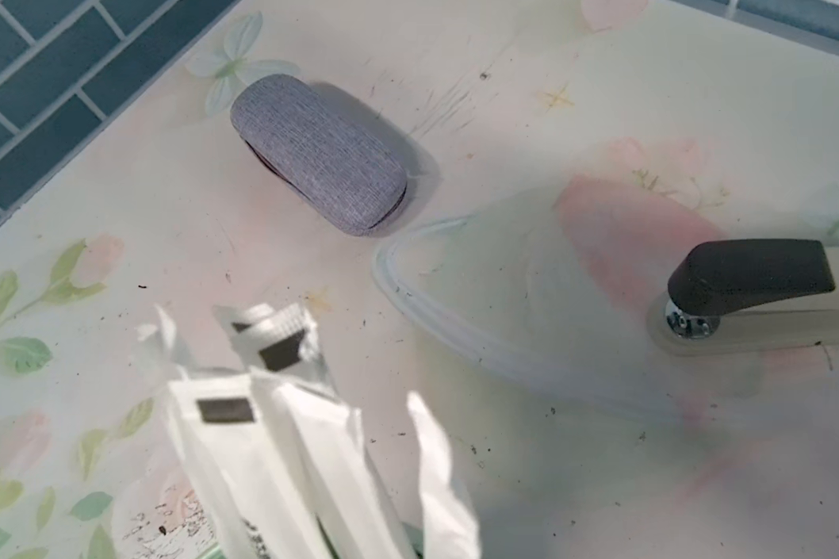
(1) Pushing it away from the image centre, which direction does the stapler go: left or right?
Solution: right
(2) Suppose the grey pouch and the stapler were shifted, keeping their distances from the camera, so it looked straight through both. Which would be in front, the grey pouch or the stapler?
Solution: the stapler
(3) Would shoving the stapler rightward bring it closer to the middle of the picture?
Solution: no
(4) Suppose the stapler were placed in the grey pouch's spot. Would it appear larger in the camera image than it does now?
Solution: no
